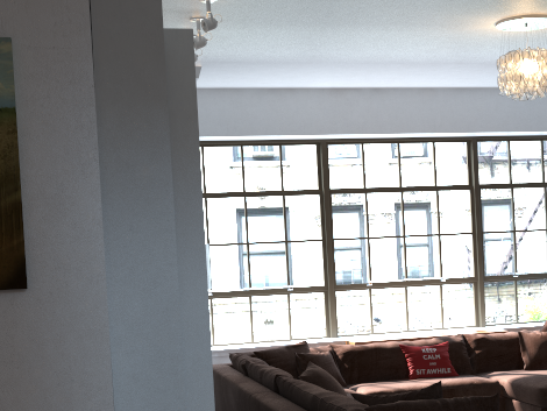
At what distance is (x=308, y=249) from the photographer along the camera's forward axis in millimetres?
10008

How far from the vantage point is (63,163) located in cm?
261

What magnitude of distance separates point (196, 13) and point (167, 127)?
9.80 ft

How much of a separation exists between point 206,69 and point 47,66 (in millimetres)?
6096

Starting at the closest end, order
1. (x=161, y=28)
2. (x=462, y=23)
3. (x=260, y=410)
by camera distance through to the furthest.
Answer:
1. (x=161, y=28)
2. (x=260, y=410)
3. (x=462, y=23)

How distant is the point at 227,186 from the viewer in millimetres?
9934

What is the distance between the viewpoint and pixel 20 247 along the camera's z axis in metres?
2.55

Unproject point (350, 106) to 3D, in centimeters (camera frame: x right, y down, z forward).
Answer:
(73, -93, 982)

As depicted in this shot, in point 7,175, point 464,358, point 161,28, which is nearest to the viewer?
point 7,175

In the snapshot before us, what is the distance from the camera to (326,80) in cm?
940

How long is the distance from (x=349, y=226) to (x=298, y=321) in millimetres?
1059

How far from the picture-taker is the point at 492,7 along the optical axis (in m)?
6.86

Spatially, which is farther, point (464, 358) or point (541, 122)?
point (541, 122)

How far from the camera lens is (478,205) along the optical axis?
33.8ft

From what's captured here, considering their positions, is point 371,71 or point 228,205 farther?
point 228,205

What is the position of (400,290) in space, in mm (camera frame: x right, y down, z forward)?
(1266, 843, 10192)

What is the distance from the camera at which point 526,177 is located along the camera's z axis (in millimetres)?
10521

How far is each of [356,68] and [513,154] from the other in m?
2.51

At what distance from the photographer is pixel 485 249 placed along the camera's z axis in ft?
34.0

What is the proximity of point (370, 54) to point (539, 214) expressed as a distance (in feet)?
10.6

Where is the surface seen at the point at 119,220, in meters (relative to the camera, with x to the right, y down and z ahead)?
(-0.56, 0.06, 3.90)

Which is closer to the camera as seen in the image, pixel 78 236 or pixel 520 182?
pixel 78 236

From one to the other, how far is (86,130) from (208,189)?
23.9ft
